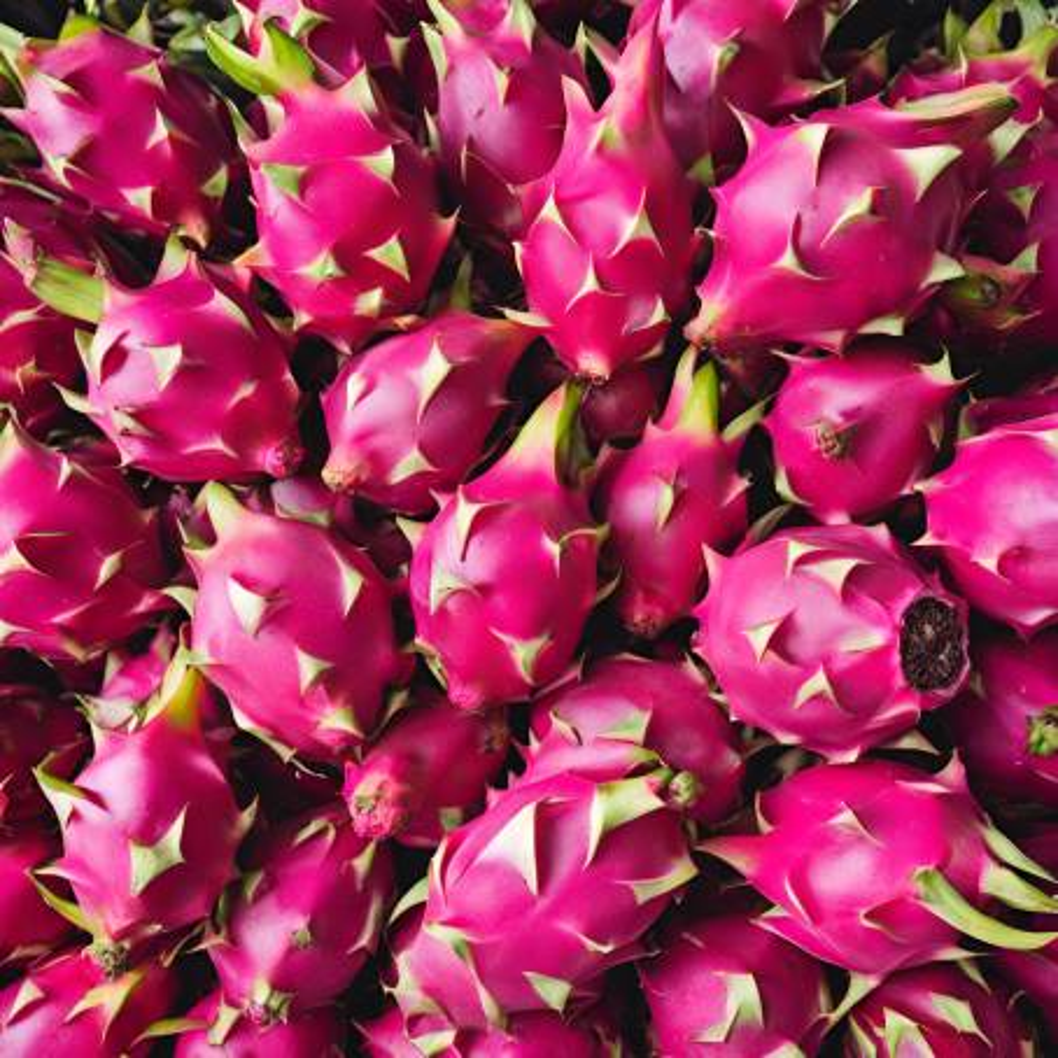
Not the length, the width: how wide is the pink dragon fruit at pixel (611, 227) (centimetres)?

about 6.8 centimetres

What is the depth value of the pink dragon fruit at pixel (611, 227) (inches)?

about 28.3 inches

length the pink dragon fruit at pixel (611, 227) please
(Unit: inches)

about 5.5 inches

